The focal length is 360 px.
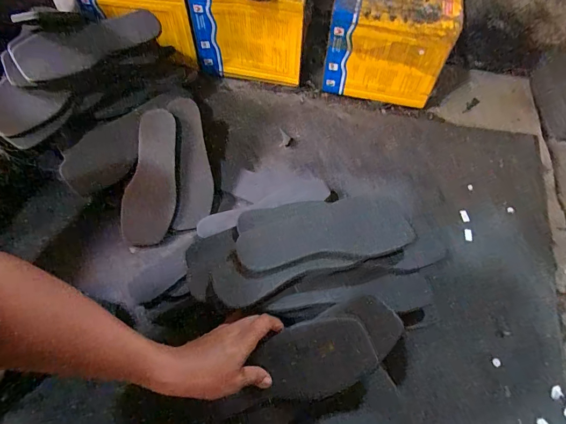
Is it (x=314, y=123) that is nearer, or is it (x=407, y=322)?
(x=407, y=322)

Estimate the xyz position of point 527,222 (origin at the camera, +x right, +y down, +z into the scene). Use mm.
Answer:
(490, 21, 728)

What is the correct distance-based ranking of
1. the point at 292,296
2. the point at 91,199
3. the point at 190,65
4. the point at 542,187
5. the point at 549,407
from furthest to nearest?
1. the point at 190,65
2. the point at 542,187
3. the point at 91,199
4. the point at 549,407
5. the point at 292,296

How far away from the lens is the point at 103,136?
0.664m

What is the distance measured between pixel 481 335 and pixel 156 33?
81.7 centimetres

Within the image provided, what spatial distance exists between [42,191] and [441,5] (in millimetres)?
850

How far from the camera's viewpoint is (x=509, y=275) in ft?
2.194

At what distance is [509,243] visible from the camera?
0.704 metres

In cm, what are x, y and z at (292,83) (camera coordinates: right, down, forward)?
(2.3, -32.6, 91.9)

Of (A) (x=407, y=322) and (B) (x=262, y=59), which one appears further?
(B) (x=262, y=59)

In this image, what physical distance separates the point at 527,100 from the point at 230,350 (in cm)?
91.0

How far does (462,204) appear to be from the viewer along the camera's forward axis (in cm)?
74.3

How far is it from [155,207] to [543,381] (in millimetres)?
718

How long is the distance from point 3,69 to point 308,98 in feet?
1.979

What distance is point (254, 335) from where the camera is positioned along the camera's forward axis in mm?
442

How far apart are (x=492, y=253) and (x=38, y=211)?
2.764 feet

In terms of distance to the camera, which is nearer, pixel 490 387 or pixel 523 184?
pixel 490 387

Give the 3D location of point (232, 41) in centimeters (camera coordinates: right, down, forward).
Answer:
(-11.8, -39.9, 84.7)

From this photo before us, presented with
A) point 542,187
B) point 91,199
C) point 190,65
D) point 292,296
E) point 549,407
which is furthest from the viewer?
point 190,65

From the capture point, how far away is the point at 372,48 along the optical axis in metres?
0.770

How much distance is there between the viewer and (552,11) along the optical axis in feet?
2.781

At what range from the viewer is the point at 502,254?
69.3 cm

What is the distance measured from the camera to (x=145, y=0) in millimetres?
772
